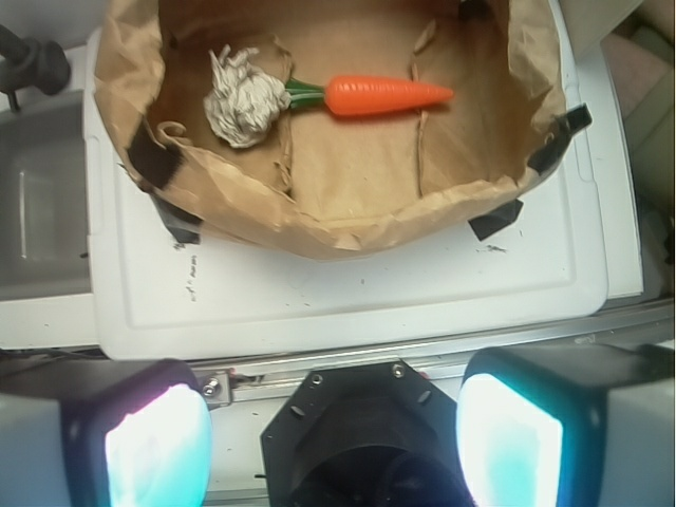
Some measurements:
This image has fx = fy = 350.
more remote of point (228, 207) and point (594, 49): point (594, 49)
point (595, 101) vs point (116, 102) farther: point (595, 101)
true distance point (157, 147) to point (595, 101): 34.4 centimetres
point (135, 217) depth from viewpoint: 27.6 centimetres
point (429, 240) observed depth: 27.3 centimetres
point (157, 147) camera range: 14.9 centimetres
